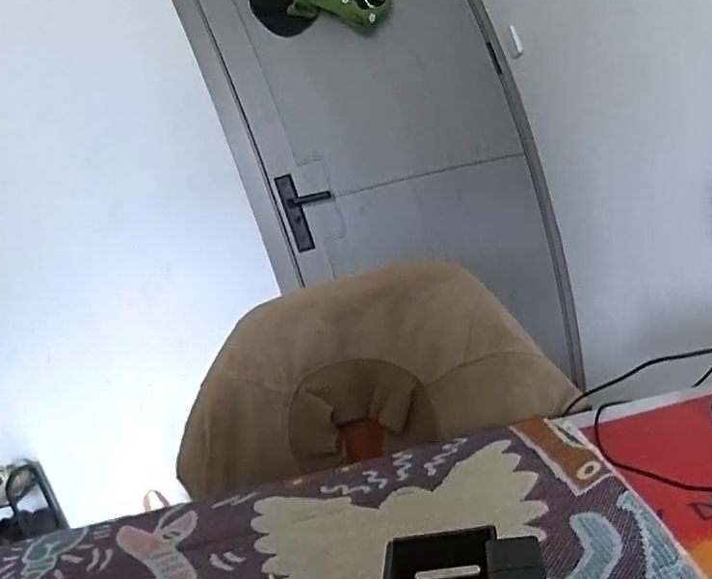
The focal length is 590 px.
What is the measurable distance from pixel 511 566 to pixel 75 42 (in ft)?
6.336

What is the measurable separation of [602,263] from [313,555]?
51.70 inches

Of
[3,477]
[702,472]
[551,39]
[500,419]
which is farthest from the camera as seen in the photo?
[3,477]

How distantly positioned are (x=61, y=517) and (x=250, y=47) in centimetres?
173.1

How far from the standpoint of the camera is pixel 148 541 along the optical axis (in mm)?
520

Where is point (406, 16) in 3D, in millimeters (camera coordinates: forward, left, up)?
(1694, -197, 843)

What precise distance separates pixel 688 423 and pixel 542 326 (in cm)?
135.7

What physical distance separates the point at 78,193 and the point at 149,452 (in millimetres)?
893

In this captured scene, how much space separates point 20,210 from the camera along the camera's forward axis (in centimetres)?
169.6

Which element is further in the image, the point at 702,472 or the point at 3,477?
the point at 3,477

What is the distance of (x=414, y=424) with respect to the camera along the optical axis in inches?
29.37

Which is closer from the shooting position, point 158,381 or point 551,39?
point 551,39

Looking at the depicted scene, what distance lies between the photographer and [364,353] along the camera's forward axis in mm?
794

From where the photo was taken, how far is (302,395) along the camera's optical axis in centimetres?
80.3

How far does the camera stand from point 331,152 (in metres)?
1.741

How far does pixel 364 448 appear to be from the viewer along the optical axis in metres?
0.772

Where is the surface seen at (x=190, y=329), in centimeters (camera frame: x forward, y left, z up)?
(178.3, 50.8, -12.0)

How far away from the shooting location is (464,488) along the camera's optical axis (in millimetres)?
491

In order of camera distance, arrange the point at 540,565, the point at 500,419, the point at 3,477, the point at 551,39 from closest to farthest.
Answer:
the point at 540,565, the point at 500,419, the point at 551,39, the point at 3,477

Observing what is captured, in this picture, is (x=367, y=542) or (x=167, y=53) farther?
(x=167, y=53)

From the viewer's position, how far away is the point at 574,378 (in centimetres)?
185.3

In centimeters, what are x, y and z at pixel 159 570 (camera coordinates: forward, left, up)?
(46.1, 17.0, -24.7)

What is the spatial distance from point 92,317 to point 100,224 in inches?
11.88
